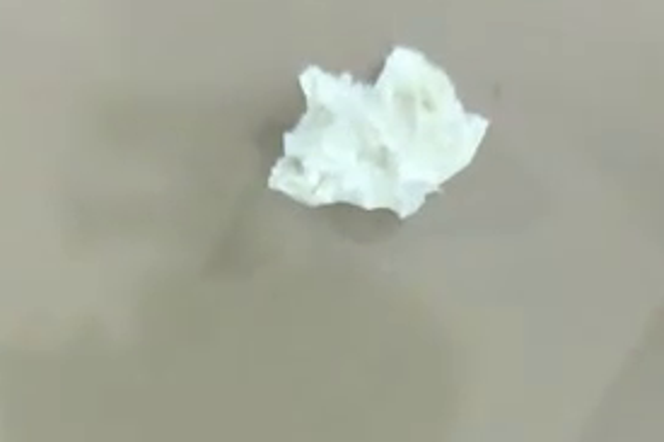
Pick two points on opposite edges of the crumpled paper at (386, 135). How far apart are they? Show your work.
True size ≈ 5.6 cm
Opposite edges: (306, 111), (472, 161)
Apparent size = sqrt((472 - 306)^2 + (161 - 111)^2) = 173 px
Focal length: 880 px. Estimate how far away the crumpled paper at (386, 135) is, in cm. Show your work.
Depth = focal length * true size / apparent size = 880 * 5.6 / 173 = 28.5 cm
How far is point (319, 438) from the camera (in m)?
0.31
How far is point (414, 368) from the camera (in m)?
0.31
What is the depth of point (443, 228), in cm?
30.7
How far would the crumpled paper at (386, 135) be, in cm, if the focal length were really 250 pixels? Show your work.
Depth = focal length * true size / apparent size = 250 * 5.6 / 173 = 8.1 cm
